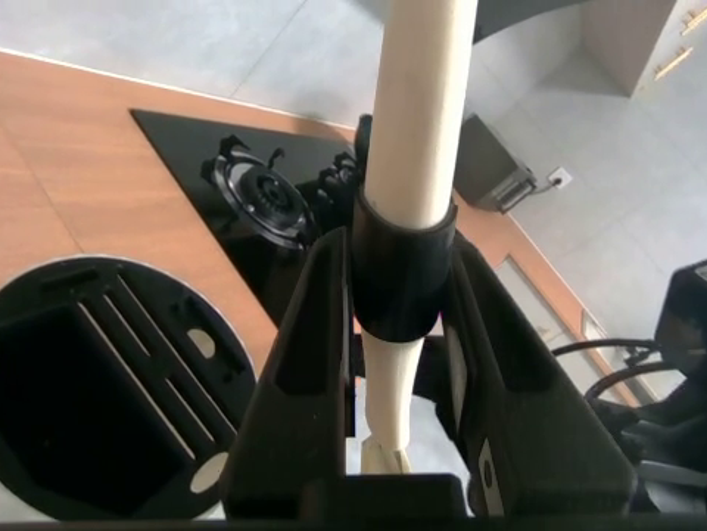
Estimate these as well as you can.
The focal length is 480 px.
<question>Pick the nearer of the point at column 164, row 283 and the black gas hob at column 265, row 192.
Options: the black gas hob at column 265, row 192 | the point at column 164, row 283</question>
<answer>the point at column 164, row 283</answer>
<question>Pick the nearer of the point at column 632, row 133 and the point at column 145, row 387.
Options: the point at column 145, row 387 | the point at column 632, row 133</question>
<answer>the point at column 145, row 387</answer>
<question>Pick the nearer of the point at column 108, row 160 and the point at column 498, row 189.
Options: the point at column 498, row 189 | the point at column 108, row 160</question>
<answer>the point at column 108, row 160</answer>
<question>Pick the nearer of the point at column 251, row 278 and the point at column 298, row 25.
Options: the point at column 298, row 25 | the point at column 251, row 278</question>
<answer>the point at column 251, row 278</answer>
